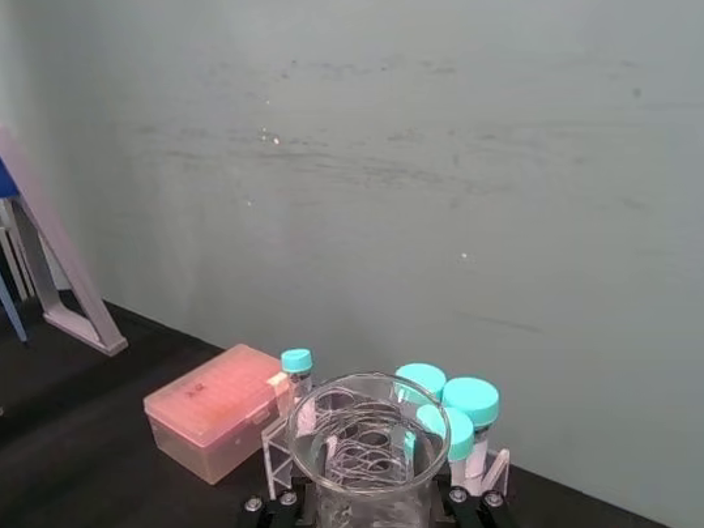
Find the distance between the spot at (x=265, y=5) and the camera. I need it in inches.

29.2 in

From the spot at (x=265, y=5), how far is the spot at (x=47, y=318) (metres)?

0.539 m

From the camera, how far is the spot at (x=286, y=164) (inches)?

32.4 in

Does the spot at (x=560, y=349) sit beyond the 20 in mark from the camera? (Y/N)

Y

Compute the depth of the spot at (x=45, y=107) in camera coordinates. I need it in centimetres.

120.0 cm

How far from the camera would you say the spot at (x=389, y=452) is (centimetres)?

15.3 cm

